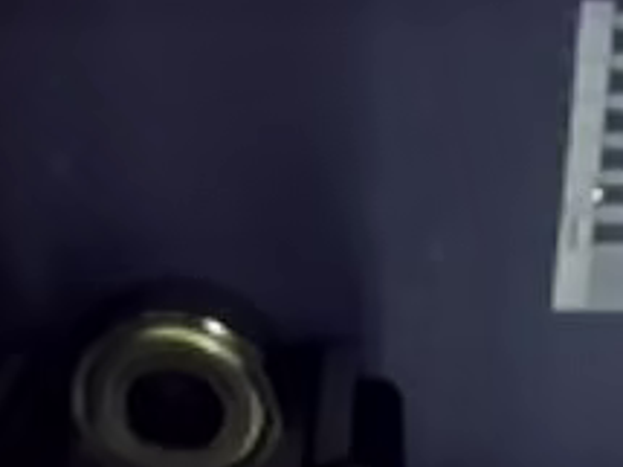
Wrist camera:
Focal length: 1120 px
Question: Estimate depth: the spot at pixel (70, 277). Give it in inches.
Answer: about 6.8 inches

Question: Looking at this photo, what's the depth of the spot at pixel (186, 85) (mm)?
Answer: about 160 millimeters

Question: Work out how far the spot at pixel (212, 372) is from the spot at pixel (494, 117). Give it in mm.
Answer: about 57 millimeters

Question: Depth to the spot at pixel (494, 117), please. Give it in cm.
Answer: about 15.9 centimeters

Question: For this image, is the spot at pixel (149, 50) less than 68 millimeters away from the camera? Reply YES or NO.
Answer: NO

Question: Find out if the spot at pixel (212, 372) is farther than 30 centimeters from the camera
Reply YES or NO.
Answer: NO

